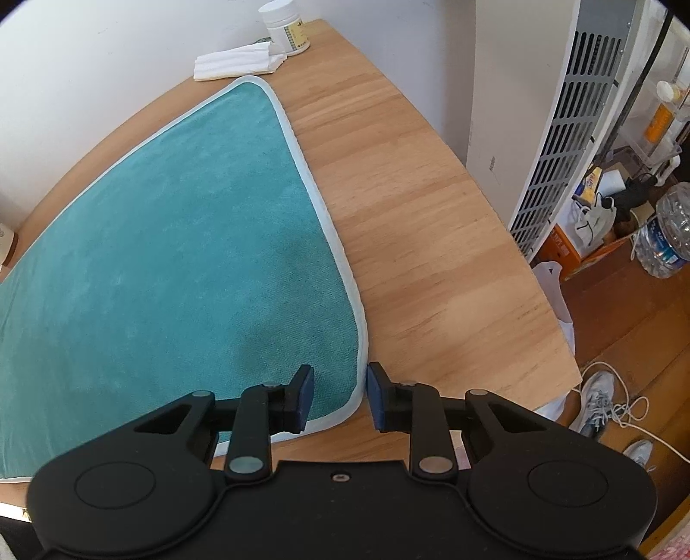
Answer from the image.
Locate the white cloth and estimate the distance from the camera (centimetres).
(236, 63), 28.5 cm
Give the pixel coordinates of any towel.
(171, 257)
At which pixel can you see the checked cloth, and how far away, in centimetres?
Not in the image
What's the spatial distance between point (110, 251) and point (290, 105)? Report lengths in centimetres.
22.3 cm
